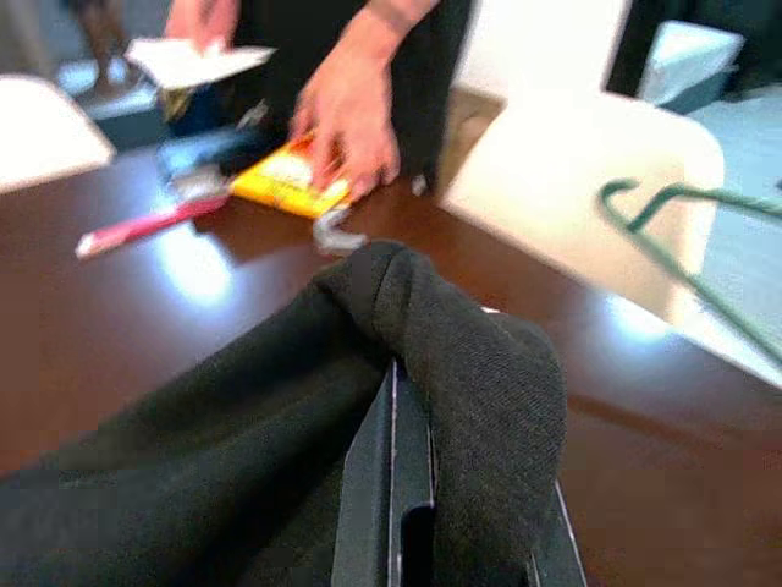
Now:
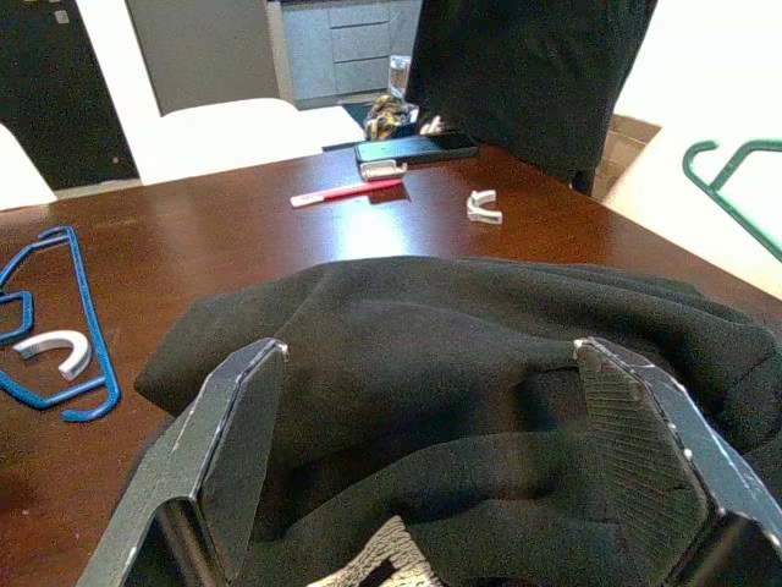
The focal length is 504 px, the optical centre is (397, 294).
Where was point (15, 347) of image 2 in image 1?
out of view
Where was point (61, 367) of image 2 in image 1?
out of view
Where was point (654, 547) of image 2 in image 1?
on the gripper
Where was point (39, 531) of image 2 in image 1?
out of view
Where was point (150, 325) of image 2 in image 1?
out of view
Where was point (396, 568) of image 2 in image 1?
out of view
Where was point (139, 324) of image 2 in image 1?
out of view
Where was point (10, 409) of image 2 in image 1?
out of view
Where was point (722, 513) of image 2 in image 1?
on the gripper
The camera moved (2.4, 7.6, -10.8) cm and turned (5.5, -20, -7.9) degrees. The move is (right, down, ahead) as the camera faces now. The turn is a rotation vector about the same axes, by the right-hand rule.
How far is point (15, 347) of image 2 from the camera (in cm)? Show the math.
Match in image 1: out of view, so can't triangulate
Estimated depth ~ 37.5 cm
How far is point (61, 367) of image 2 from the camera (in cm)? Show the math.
Match in image 1: out of view, so can't triangulate
Estimated depth ~ 35.0 cm
